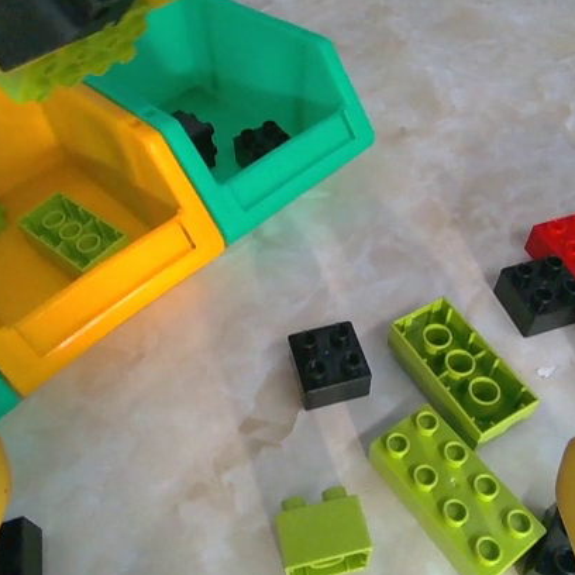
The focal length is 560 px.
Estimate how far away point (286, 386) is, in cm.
26.8
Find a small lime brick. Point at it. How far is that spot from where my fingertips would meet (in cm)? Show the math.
Where the fingertips would meet: at (281, 463), depth ≈ 9.4 cm
Small lime brick: at (326, 536), depth ≈ 19.4 cm
Forward = object depth - fingertip depth = 19.4 - 9.4 = 10.0 cm
Right of the fingertips ≈ 1.7 cm
Down from the fingertips ≈ 6.3 cm
Distance = sqrt(forward^2 + right^2 + down^2) = sqrt(10.0^2 + 1.7^2 + 6.3^2) = 11.9 cm
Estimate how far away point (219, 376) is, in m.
0.274
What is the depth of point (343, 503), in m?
0.201
